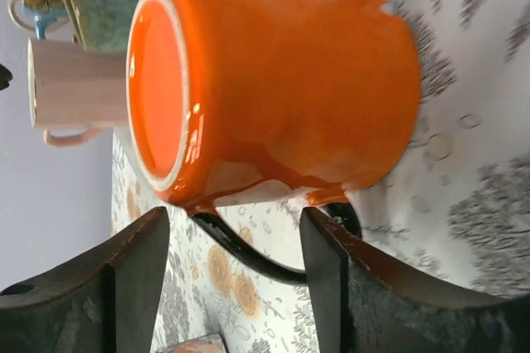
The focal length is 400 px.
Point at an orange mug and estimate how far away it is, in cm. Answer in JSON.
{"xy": [274, 60], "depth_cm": 11.4}
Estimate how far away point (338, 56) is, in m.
0.12
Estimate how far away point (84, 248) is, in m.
0.76
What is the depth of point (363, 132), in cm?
13.4
